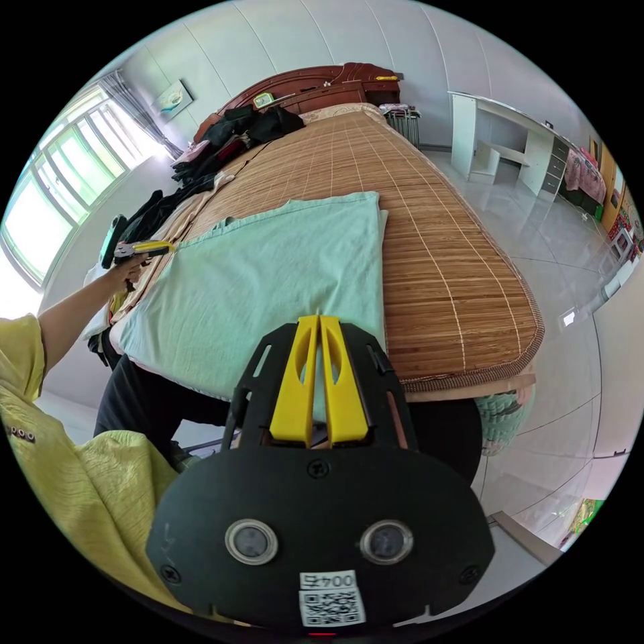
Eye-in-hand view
farther object (pixel (431,217) | pixel (453,390)) - pixel (431,217)
pixel (292,268) z distance from camera - 9.6 inches
pixel (455,404) depth - 5.7 inches
depth to pixel (272,233) - 12.8 inches
closer to camera (pixel (453,292) vs pixel (459,351)) - pixel (459,351)
Euclidean distance pixel (455,404) to pixel (459,351) - 2.0 inches
dist pixel (453,390) to pixel (431,217) - 10.4 inches
